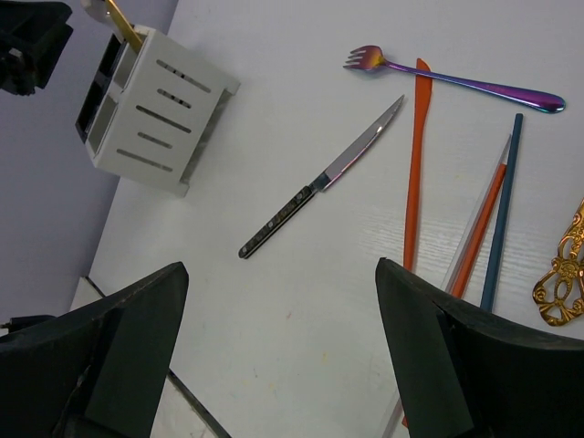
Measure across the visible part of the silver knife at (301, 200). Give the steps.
Actual size ≈ 22.0 cm
Endpoints: (241, 257), (398, 110)
Apparent size = √((398 - 241)² + (257 - 110)²) = 215 px
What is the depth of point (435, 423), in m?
0.09
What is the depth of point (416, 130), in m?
0.29
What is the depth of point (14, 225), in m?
0.69
